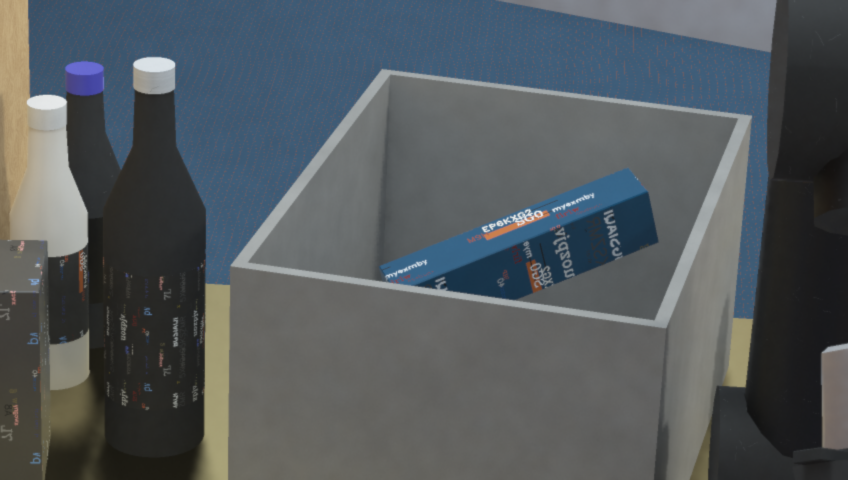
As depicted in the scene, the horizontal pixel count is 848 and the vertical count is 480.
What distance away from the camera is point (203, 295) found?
2.092m

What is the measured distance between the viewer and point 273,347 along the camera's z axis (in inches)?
75.80

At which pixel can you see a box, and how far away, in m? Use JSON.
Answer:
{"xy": [537, 243], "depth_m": 2.049}

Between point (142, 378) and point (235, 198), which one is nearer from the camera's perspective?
point (142, 378)

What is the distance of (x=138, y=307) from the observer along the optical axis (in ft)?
6.773

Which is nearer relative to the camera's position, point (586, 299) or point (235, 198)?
point (586, 299)

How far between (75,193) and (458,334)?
41.5 centimetres

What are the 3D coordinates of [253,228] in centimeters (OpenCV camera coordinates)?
(-28.4, -1.9, 467.9)

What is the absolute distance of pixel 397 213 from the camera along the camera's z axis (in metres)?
2.301

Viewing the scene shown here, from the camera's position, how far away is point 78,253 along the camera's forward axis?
2173 millimetres

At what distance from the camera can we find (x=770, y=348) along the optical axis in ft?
5.985

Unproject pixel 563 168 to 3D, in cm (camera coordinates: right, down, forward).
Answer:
(11.2, -5.7, 224.9)

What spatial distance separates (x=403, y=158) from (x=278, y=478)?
0.400 m

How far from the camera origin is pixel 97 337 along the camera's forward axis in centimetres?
227.5

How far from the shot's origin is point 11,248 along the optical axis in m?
2.058

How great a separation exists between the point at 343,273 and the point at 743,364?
349 millimetres

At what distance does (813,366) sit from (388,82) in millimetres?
559
